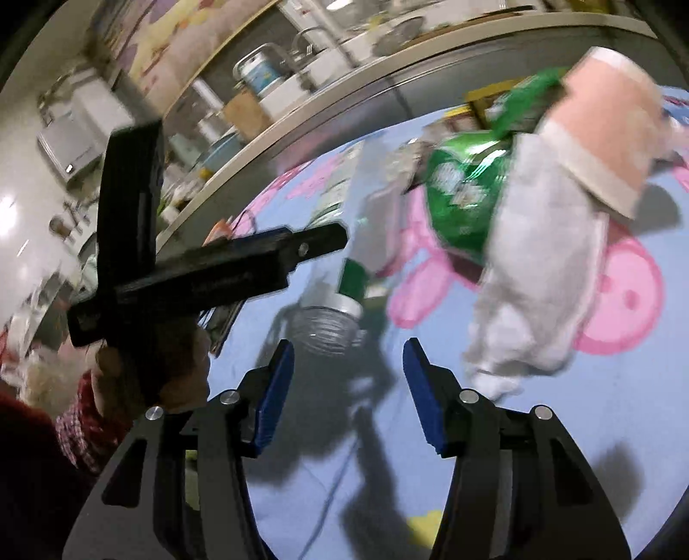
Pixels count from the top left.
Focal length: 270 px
Camera-to-surface at (x=511, y=371) range (m)? Approximately 0.101 metres
In this picture, how far from the camera is the surface at (x=521, y=226) (m)? Approximately 0.091 metres
Is the surface at (x=302, y=392) at less than 0.08 metres from the camera? Nope
